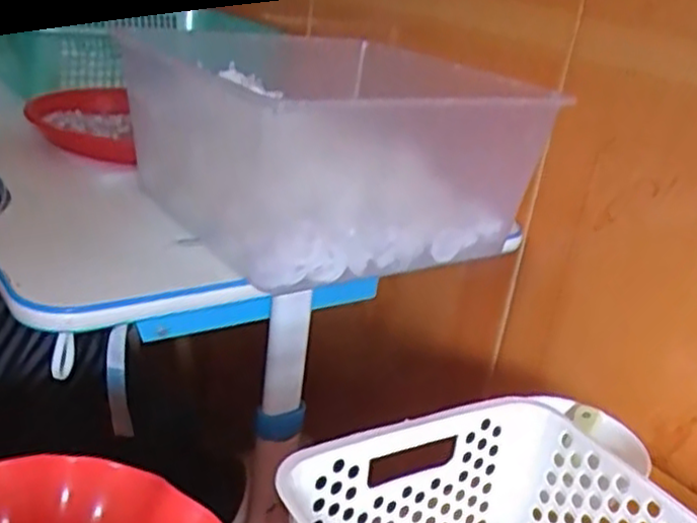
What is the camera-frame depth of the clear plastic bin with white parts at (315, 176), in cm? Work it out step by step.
Edge pixels: (122, 74), (570, 100)
Physical size parallel to the image plane ≈ 38.3 cm
Apparent size = √((570 - 122)² + (100 - 74)²) = 449 px
Focal length ≈ 730 px
Distance from the camera = focal length · physical size / apparent size = 730 · 38.3 / 449 = 62.3 cm
